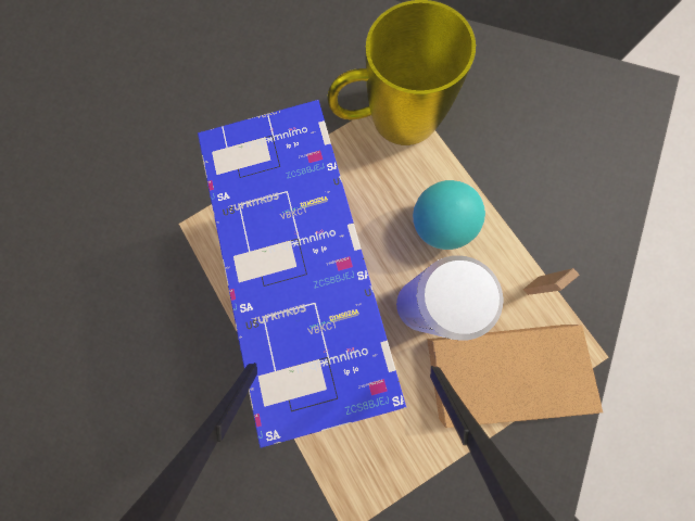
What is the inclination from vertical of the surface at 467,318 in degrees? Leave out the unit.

90

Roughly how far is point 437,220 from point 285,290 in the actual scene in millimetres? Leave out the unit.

155

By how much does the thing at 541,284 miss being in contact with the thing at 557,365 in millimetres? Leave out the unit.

32

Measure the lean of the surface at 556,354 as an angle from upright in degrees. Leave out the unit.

90

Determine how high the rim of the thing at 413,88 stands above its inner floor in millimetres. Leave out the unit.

90

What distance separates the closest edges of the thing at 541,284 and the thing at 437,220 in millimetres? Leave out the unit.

73

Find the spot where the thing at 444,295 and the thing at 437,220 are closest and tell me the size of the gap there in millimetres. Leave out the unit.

28

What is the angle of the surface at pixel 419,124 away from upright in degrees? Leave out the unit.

5

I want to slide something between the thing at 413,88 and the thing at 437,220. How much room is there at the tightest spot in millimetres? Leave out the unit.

59

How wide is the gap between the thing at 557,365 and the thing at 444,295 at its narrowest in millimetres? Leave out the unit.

7

